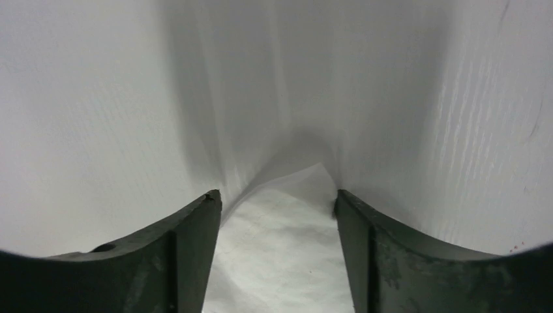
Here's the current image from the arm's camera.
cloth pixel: (x=287, y=221)
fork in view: no
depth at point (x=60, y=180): 19 centimetres
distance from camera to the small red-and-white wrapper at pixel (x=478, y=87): not in frame
